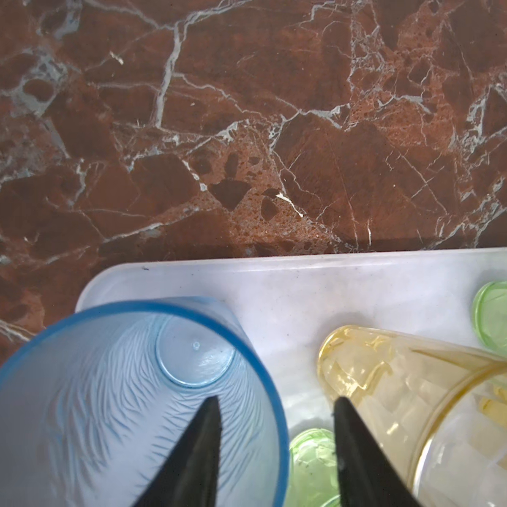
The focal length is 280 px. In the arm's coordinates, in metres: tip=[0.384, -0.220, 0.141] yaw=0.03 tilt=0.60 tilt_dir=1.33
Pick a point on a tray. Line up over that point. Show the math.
Tray: pixel (315, 285)
Spot straight below the gripper: (251, 341)
Gap right in the picture: about 0.050 m
Gap up in the picture: about 0.040 m
Picture right, in the arm's axes = (cos(yaw), sin(yaw)) = (cos(0.03), sin(0.03)) = (1.000, 0.030)
Picture up, in the arm's axes = (-sin(yaw), cos(yaw)) = (-0.030, 1.000)
Move = gap right * picture right + gap up * picture up = 0.050 * (1.000, 0.030) + 0.040 * (-0.030, 1.000) = (0.049, 0.042) m
Goal = tip + move = (0.384, -0.220) + (0.049, 0.042) = (0.433, -0.178) m
Distance to move = sqrt(0.049^2 + 0.042^2) = 0.065 m
Lined up to begin with (within 0.02 m)? 0.065 >= 0.02, so no
